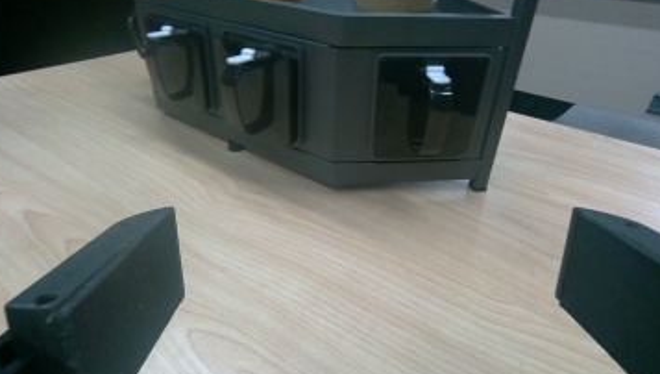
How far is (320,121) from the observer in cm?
33.6

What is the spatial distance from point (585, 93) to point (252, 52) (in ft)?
5.122

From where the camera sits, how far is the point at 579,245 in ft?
0.293

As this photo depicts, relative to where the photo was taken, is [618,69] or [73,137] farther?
[618,69]

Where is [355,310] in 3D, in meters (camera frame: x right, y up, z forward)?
(0.016, -0.078, 0.253)

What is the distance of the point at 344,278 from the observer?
0.276 meters

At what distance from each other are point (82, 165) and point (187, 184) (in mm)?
113

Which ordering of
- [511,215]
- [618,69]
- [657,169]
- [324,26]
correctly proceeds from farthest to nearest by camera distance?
[618,69] → [657,169] → [511,215] → [324,26]

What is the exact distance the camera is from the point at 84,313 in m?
0.062

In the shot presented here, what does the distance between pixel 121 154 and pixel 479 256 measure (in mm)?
357

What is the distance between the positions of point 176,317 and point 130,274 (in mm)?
187

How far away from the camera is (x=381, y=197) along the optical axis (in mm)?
368

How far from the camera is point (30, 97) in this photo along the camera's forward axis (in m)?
0.538

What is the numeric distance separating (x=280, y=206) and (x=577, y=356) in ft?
0.774

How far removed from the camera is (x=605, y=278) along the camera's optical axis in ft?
0.269

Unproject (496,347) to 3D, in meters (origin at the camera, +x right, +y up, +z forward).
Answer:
(0.098, -0.094, 0.233)

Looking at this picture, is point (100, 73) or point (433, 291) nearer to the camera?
point (433, 291)

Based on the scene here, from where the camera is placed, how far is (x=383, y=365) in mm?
219

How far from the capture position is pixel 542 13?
146.6 cm

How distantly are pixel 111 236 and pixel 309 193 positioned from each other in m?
0.290

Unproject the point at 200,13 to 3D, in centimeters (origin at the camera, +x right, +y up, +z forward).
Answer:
(-12.1, 16.2, 38.0)

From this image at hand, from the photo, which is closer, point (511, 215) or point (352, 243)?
point (352, 243)

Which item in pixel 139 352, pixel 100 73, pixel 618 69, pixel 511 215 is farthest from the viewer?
pixel 618 69
